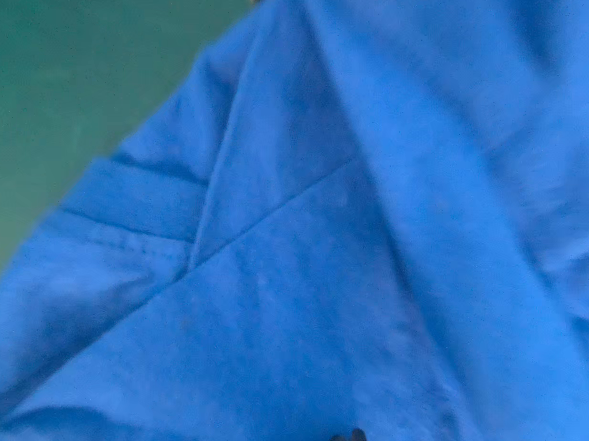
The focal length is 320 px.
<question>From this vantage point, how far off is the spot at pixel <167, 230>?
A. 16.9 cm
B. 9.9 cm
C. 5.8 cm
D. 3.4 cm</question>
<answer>B</answer>
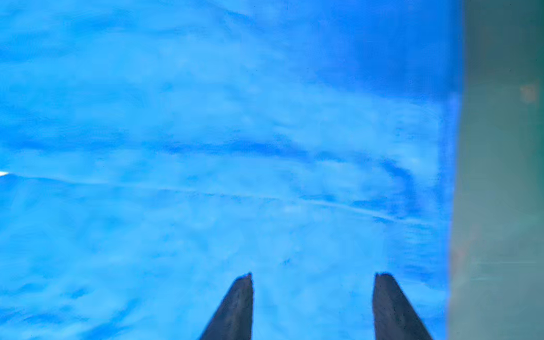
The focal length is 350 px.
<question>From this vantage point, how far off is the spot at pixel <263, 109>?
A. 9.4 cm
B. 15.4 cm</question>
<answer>B</answer>
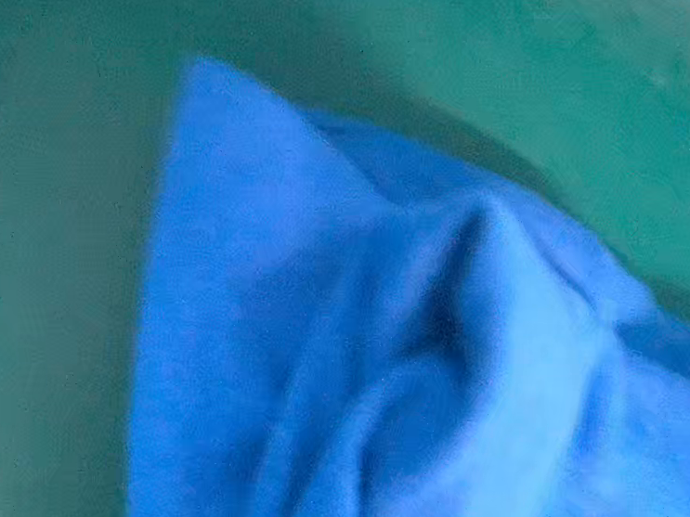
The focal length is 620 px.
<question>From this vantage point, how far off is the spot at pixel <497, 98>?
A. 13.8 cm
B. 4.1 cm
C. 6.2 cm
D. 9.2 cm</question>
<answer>A</answer>
